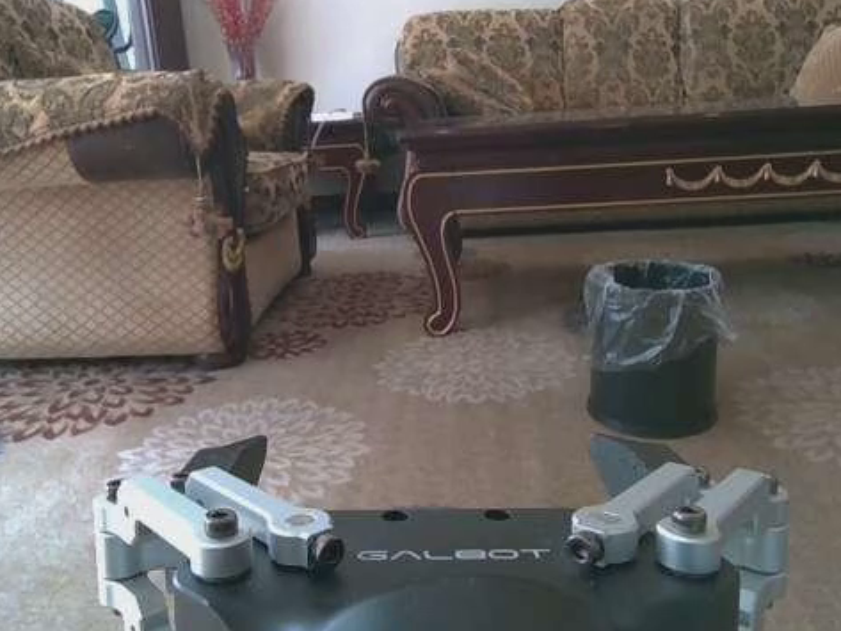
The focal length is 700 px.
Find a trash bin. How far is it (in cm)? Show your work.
Location: (658, 322)
Endpoints: (593, 353), (716, 347)
Size in pixels = sqrt((716 - 593)^2 + (353 - 347)^2) = 123 px
True size: about 19.6 cm
Depth = focal length * true size / size in pixels = 700 * 19.6 / 123 = 111.5 cm
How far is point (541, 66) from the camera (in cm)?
323.4
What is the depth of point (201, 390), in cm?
152.5
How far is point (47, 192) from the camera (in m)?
1.516
